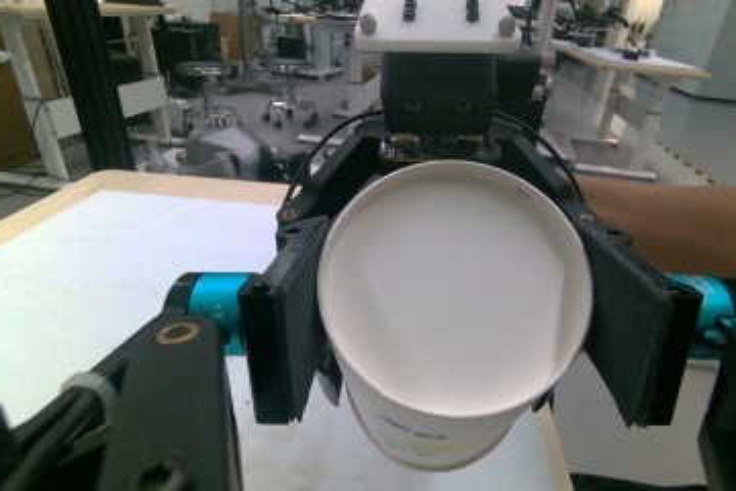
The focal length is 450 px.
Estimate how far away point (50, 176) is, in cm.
191.0
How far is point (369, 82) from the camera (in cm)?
273.0
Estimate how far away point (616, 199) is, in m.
0.305
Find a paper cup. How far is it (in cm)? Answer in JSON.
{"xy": [454, 283], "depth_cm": 8.0}
